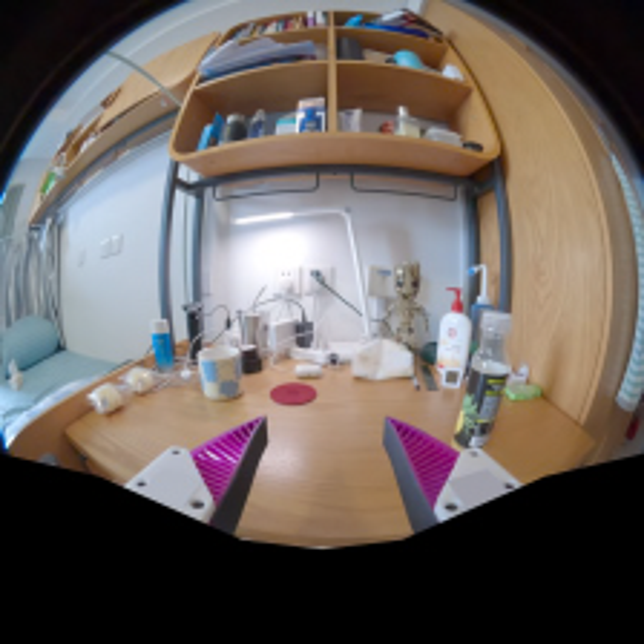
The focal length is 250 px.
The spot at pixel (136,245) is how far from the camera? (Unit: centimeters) 75.2 cm.
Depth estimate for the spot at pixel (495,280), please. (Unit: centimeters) 56.6 cm.
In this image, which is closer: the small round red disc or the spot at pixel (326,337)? The small round red disc.
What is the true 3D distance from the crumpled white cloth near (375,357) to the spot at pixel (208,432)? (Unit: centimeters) 36.3 cm.
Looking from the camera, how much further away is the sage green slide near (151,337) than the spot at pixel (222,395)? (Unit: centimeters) No sage green slide visible.
